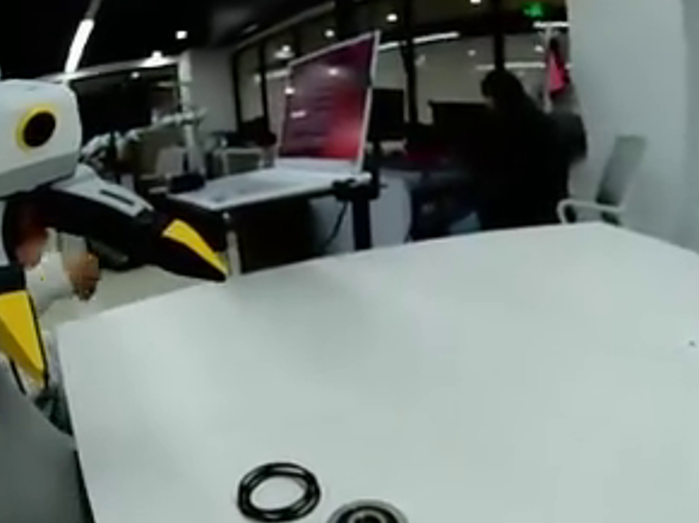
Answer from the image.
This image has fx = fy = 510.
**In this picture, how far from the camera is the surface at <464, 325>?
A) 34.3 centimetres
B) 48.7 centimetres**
B

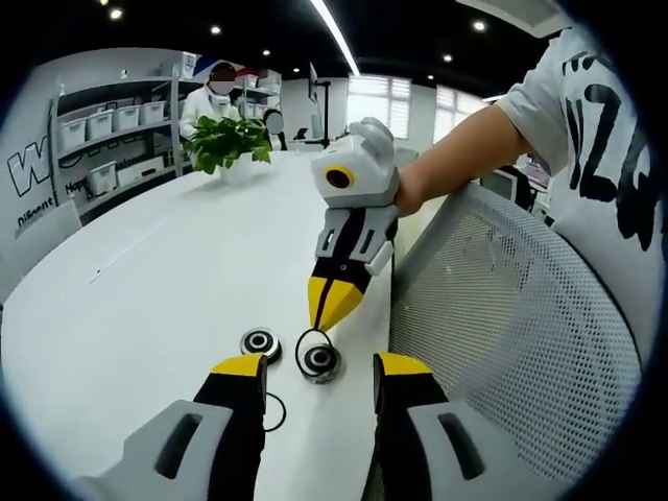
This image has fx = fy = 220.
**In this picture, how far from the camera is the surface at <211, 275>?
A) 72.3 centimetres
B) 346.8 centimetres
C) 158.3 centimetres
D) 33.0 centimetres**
D

